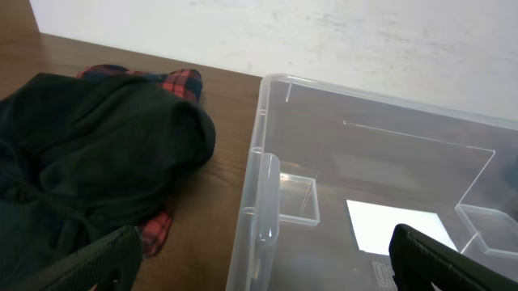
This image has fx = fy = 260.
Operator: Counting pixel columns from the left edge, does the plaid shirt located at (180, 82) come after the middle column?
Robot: no
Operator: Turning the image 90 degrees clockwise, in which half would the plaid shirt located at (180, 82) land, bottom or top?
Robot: top
